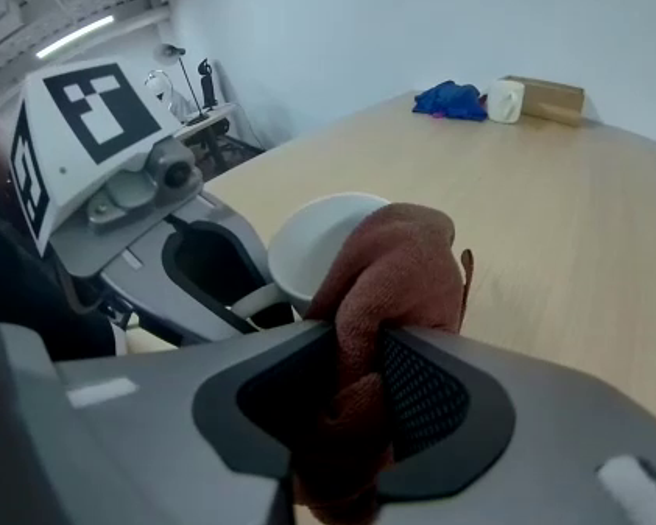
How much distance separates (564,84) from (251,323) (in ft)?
2.84

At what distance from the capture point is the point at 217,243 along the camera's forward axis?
0.521 feet

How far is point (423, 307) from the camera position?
10.7 centimetres

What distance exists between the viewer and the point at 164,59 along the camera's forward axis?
0.90m

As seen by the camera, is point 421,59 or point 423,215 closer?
point 423,215

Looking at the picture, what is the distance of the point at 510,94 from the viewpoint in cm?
33.8

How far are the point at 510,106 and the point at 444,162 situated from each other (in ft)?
0.89

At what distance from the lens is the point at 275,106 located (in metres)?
1.70

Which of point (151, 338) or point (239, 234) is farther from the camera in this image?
point (151, 338)

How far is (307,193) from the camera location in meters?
0.37

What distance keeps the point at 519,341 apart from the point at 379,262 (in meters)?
0.16

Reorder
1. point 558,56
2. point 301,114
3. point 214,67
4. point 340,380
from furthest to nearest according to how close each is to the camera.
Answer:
point 214,67 → point 301,114 → point 558,56 → point 340,380

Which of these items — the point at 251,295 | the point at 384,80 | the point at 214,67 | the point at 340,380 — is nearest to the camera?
the point at 340,380

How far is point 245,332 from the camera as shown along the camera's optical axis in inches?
5.20

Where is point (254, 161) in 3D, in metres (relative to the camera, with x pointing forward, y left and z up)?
(0.528, 0.183, 0.238)

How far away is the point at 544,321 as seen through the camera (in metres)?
0.16

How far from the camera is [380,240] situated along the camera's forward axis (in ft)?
0.36

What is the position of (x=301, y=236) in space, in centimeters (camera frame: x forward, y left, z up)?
(16.0, 1.8, 1.8)

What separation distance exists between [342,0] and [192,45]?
3.45m

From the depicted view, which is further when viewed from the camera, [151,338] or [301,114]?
[301,114]

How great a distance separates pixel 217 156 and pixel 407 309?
1.98 m

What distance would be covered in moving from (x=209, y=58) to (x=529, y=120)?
3.48 m

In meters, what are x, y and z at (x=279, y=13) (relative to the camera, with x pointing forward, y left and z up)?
(0.942, 0.361, 1.490)
